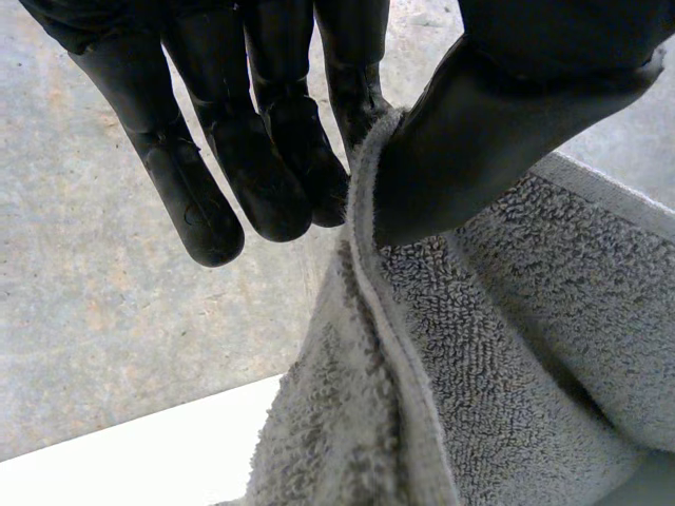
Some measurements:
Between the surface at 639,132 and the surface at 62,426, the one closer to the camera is the surface at 62,426.
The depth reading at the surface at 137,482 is 425 mm.
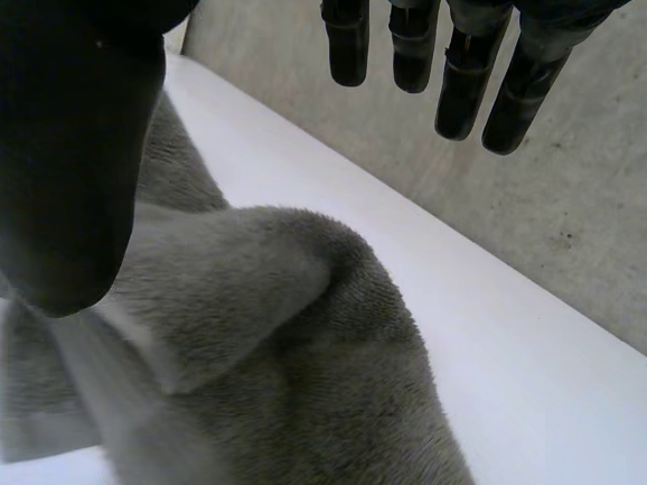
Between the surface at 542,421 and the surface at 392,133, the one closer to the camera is the surface at 542,421.
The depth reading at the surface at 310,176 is 622 mm.
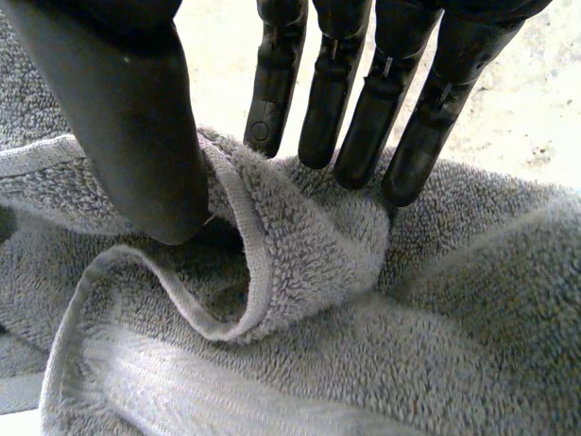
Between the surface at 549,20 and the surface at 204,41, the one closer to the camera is the surface at 549,20.
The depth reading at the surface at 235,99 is 723 mm.
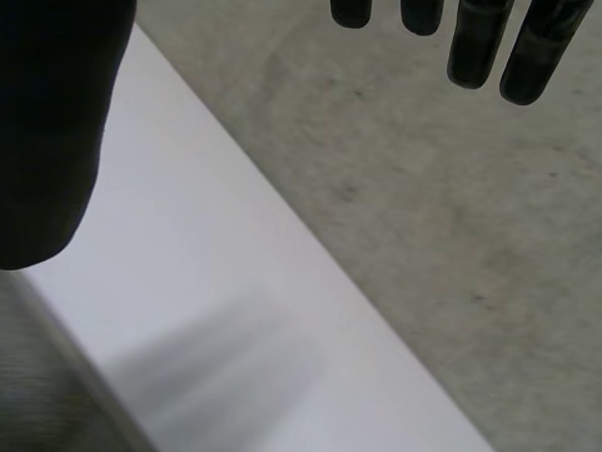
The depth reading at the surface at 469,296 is 572 mm.
